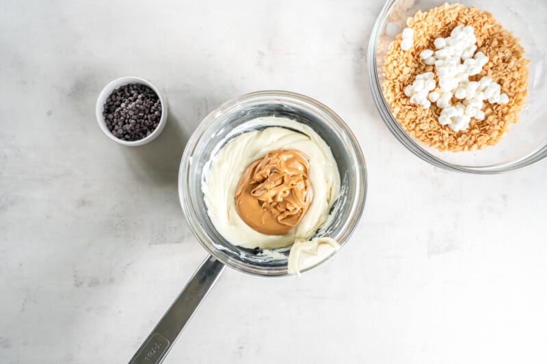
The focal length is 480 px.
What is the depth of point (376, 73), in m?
0.511
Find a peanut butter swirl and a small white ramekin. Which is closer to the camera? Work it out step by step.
Peanut butter swirl: pixel (275, 192), depth ~ 42.5 cm
Small white ramekin: pixel (109, 91), depth ~ 49.1 cm
Compare the depths: 42.5 < 49.1
Answer: peanut butter swirl
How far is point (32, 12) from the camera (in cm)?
53.0
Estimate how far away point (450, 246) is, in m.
0.537
